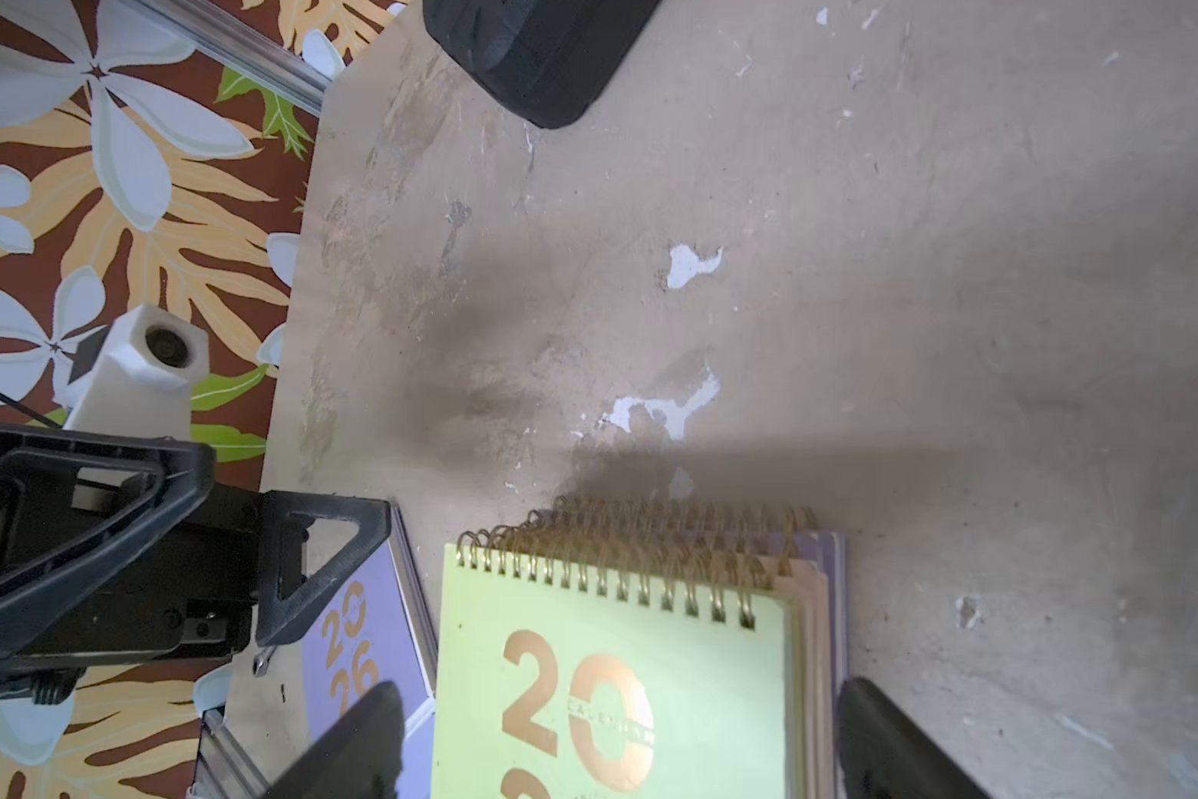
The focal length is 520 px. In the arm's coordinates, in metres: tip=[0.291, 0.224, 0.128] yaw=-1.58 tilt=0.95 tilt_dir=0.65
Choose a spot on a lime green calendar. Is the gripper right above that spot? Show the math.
Lime green calendar: at (628, 734)
Going straight down, the gripper lands at: (749, 665)
Offset right in the picture ~ -0.040 m
Offset up in the picture ~ -0.023 m
Picture right, in the arm's axes = (cos(yaw), sin(yaw)) = (cos(-1.58), sin(-1.58)) = (-0.009, -1.000)
Picture up, in the arm's axes = (-sin(yaw), cos(yaw)) = (1.000, -0.009)
Move = offset right * picture right + offset up * picture up = -0.040 * (-0.009, -1.000) + (-0.023) * (1.000, -0.009) = (-0.023, 0.040) m
Target = tip + move = (0.291, 0.224) + (-0.023, 0.040) = (0.268, 0.264) m
Length of the move = sqrt((-0.023)**2 + 0.040**2) = 0.046 m
Lined up (within 0.02 m)? 0.046 >= 0.02, so no
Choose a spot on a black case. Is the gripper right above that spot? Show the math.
Black case: at (536, 21)
Going straight down, the gripper lands at: (749, 665)
Offset right in the picture ~ -0.101 m
Offset up in the picture ~ 0.265 m
Picture right, in the arm's axes = (cos(yaw), sin(yaw)) = (cos(-1.58), sin(-1.58)) = (-0.009, -1.000)
Picture up, in the arm's axes = (-sin(yaw), cos(yaw)) = (1.000, -0.009)
Move = offset right * picture right + offset up * picture up = -0.101 * (-0.009, -1.000) + 0.265 * (1.000, -0.009) = (0.266, 0.099) m
Target = tip + move = (0.291, 0.224) + (0.266, 0.099) = (0.557, 0.323) m
Length of the move = sqrt(0.266**2 + 0.099**2) = 0.284 m
Lined up (within 0.02 m)? 0.284 >= 0.02, so no
